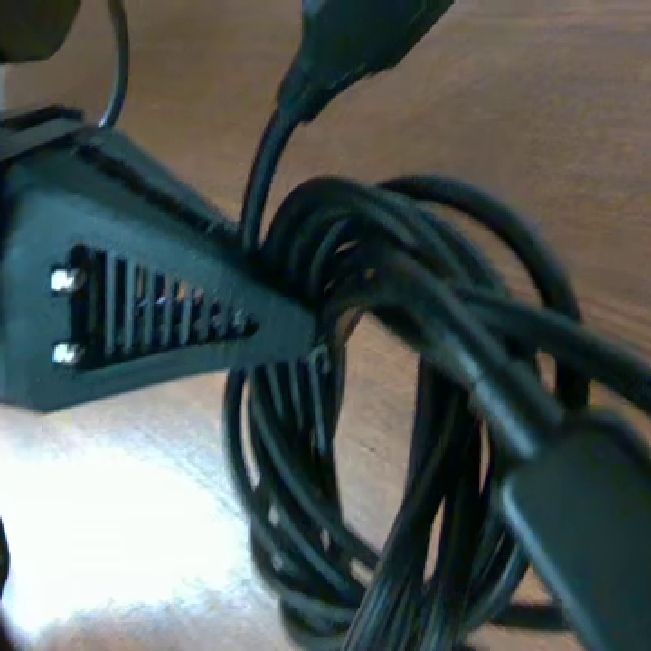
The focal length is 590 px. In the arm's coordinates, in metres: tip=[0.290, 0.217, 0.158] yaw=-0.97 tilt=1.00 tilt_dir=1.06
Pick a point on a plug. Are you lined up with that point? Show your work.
Plug: at (628, 525)
Going straight down, the gripper lands at: (552, 569)
Offset right in the image ≈ 0.048 m
Offset up in the image ≈ 0.000 m
Image right, in the arm's axes = (cos(yaw), sin(yaw)) = (cos(-0.97), sin(-0.97)) = (0.565, -0.825)
Image up, in the arm's axes = (-sin(yaw), cos(yaw)) = (0.825, 0.565)
Move = offset right * image right + offset up * image up = 0.048 * (0.565, -0.825) + 0.000 * (0.825, 0.565) = (0.027, -0.040) m
Target = tip + move = (0.290, 0.217) + (0.027, -0.040) = (0.317, 0.177) m
Length of the move = sqrt(0.027^2 + (-0.040)^2) = 0.048 m
Lined up (within 0.02 m)? 0.048 >= 0.02, so no
